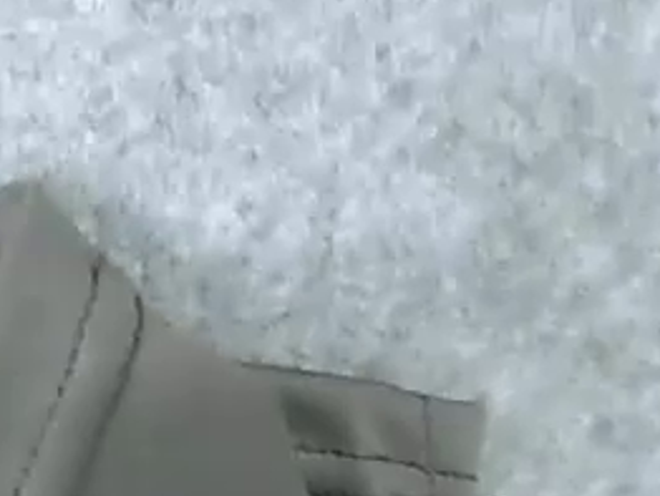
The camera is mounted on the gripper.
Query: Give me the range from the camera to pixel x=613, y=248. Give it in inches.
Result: Maybe 7.6 in.
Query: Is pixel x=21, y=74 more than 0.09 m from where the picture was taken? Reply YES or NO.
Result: YES.
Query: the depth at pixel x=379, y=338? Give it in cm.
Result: Pixel x=379, y=338 sits about 17.6 cm away.
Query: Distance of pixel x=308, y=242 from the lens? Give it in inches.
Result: Somewhere near 6.7 in.
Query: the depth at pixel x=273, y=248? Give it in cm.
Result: Approximately 16.9 cm.
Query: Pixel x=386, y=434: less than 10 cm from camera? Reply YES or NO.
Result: NO.
